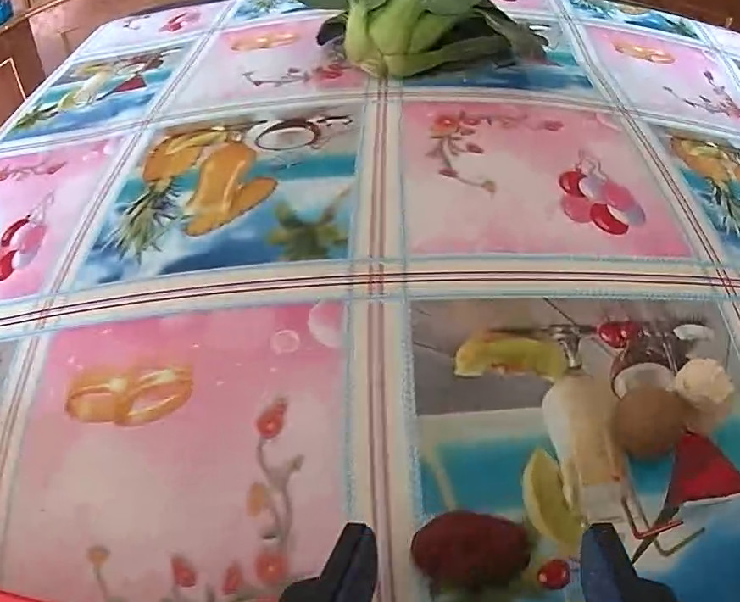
How far off is pixel [151, 597] from whoever took this picture? Reply in plain English.
I'd estimate 120 millimetres.
Pixel [138, 79] — depth? Reply in plain English.
Looks like 336 millimetres.
Of the two, pixel [520, 509] and pixel [411, 59], which one is farther back? Reply in plain English.
Looks like pixel [411, 59].
